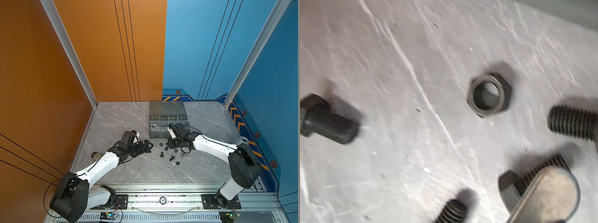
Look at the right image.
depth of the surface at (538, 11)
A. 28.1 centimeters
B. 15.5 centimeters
B
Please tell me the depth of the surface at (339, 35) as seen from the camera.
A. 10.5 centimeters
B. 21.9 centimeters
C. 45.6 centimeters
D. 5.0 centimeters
B
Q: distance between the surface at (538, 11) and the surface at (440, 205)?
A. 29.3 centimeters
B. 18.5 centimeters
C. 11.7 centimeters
C
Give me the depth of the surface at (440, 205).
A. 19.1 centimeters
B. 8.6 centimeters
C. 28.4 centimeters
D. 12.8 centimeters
A
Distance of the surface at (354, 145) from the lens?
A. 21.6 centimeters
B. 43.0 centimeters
A
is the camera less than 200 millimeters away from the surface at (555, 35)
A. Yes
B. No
A
